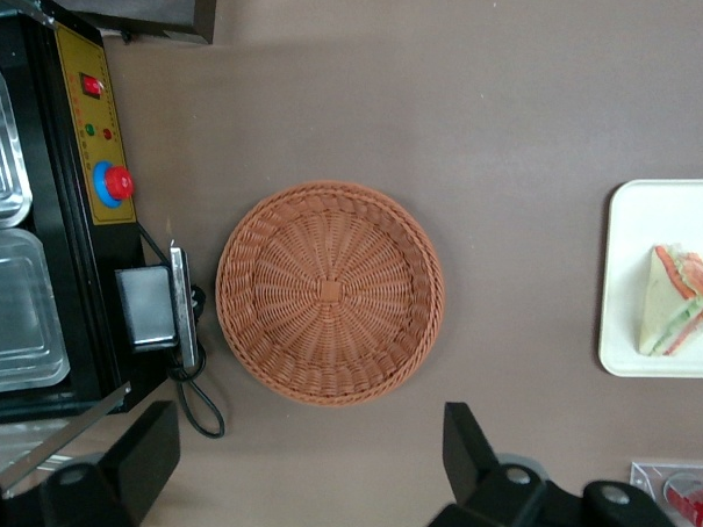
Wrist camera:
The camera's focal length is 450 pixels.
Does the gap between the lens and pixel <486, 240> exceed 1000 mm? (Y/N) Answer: N
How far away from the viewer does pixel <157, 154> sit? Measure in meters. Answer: I'd estimate 0.614 m.
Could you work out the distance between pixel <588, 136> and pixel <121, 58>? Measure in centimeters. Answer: ~62.5 cm
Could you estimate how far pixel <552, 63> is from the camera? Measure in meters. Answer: Roughly 0.572 m.
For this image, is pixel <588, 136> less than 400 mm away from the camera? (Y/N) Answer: N
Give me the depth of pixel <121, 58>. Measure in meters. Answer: Around 0.599 m.
